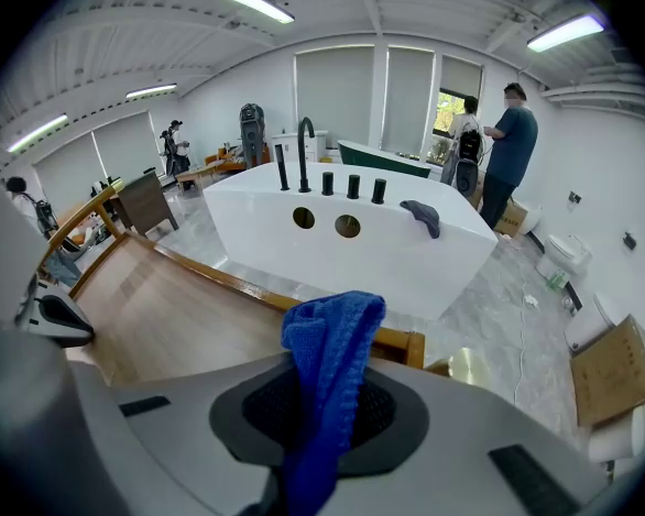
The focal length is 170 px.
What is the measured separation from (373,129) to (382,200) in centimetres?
321.5

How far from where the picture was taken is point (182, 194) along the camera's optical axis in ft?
9.38

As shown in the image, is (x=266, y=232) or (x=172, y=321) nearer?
(x=172, y=321)

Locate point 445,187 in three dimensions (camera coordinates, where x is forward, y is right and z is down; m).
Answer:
(0.871, 0.756, -0.450)

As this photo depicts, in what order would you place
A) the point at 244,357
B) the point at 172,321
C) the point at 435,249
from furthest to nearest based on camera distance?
the point at 435,249 > the point at 172,321 > the point at 244,357

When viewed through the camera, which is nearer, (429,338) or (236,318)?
(236,318)

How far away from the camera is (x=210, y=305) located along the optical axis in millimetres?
148

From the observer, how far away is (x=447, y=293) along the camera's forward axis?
671 mm

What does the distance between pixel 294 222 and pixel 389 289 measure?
22.60 inches

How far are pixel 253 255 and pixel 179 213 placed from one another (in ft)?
6.93

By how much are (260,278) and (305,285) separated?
1.052 feet

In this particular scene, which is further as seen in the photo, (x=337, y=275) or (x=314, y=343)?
(x=337, y=275)

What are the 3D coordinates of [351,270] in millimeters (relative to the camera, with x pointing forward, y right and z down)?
(824, 145, 60)

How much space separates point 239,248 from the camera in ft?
3.55

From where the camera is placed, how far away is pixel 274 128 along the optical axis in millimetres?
3191

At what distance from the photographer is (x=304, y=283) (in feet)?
3.43

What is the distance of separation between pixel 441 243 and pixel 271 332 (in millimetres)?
670

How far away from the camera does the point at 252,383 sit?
58 millimetres

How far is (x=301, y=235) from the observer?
814 mm

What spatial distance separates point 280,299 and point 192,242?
1.90 meters

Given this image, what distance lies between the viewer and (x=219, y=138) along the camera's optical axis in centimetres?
356.5

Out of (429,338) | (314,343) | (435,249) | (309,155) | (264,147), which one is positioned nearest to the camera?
(314,343)

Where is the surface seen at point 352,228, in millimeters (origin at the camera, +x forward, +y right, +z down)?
(686, 125, -124)
